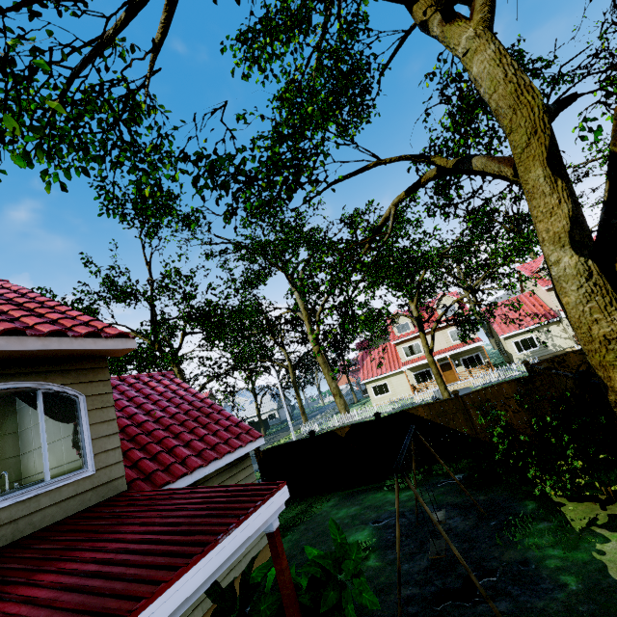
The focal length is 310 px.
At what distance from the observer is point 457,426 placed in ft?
37.1

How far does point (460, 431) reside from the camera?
1127 centimetres

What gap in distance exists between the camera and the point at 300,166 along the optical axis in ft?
14.8

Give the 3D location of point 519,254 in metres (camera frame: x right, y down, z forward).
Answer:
(9.90, -2.51, 14.49)

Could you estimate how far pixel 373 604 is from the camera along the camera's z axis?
13.9 ft

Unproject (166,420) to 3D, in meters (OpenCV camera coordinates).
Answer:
(-4.11, 3.25, 8.91)

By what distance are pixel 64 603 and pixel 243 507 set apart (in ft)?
5.52

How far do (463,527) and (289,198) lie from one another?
855cm

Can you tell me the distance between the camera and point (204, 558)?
281 centimetres

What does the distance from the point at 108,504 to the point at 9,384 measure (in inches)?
93.3

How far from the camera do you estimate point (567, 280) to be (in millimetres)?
2633

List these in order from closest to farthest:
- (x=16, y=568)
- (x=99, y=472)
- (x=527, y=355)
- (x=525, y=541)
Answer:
(x=16, y=568) → (x=99, y=472) → (x=525, y=541) → (x=527, y=355)

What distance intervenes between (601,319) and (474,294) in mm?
50565

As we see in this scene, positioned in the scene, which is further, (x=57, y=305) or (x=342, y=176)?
(x=57, y=305)

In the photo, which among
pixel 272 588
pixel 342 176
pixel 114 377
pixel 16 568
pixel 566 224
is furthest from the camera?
pixel 114 377

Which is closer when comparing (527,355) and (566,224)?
(566,224)

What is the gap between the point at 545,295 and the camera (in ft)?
99.4

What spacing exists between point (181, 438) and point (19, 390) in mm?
4508

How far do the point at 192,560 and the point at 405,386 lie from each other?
34.3 meters

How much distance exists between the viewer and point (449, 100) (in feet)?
21.1

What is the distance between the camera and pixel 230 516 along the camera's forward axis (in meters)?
3.51

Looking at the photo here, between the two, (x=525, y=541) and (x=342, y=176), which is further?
(x=525, y=541)

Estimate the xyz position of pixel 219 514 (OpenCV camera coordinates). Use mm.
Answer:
(-1039, 2399, 3596)
